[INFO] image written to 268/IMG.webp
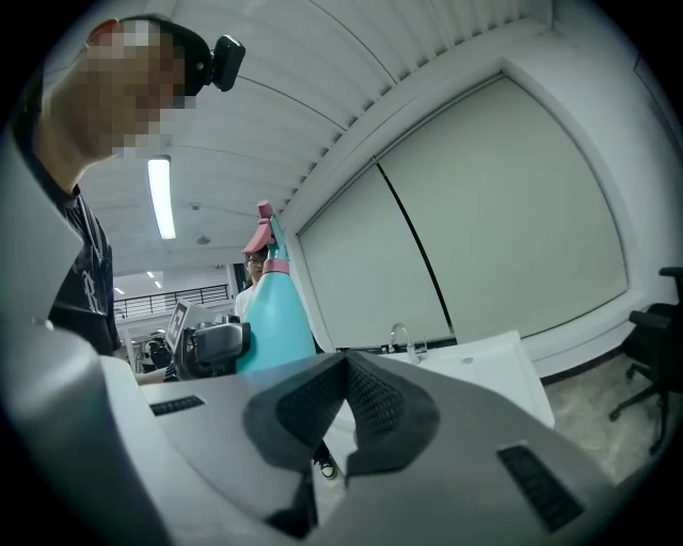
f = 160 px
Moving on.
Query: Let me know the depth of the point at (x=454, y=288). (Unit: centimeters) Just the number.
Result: 126
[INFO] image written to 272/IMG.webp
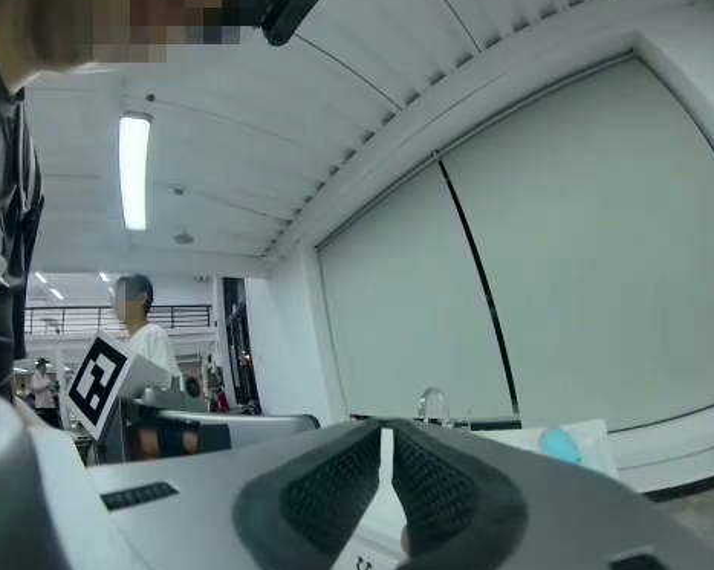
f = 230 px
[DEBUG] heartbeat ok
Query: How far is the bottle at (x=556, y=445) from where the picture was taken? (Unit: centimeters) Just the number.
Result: 41
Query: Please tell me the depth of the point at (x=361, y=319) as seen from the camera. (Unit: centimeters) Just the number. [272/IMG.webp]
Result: 227
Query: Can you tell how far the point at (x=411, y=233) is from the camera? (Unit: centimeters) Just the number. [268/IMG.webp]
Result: 147
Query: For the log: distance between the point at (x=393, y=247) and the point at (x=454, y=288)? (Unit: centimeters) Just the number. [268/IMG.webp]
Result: 71
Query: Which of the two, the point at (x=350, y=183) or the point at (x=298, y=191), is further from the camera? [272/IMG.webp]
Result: point at (x=298, y=191)
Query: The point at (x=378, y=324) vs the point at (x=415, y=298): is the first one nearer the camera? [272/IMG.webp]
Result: no
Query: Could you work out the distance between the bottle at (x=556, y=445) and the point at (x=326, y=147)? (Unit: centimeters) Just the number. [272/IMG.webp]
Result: 238
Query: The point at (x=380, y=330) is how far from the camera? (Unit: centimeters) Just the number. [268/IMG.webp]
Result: 186
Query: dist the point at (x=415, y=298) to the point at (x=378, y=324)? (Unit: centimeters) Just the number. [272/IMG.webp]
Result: 47
